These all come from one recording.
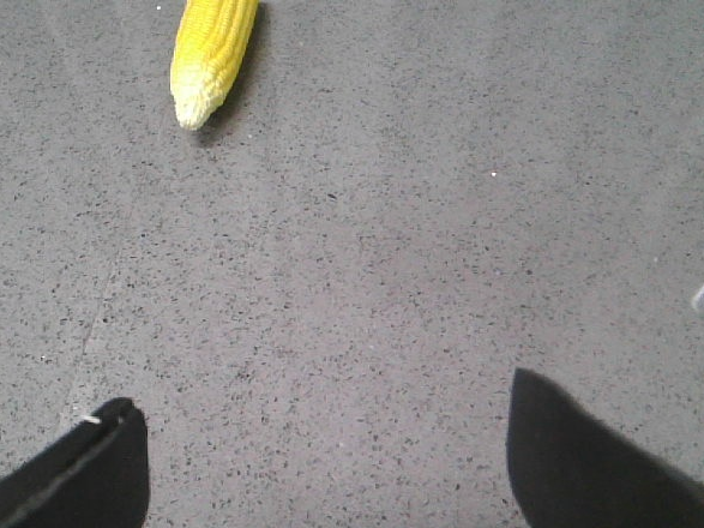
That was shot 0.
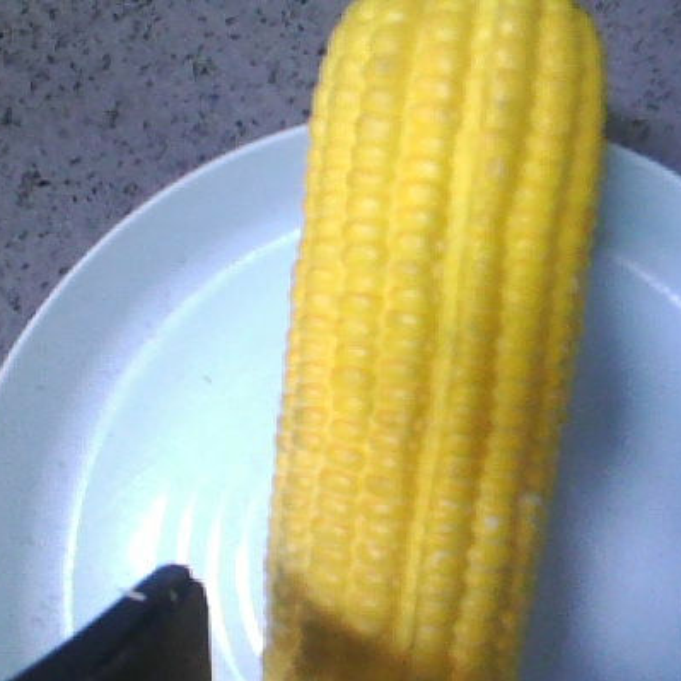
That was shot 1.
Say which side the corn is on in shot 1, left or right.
Right.
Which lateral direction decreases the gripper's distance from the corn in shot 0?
Left.
